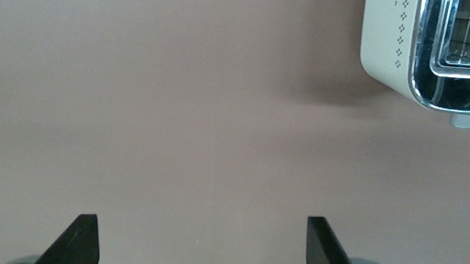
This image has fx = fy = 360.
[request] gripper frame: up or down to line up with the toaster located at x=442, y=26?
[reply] up
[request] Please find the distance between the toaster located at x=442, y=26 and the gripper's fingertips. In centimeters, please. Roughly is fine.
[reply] 32 cm
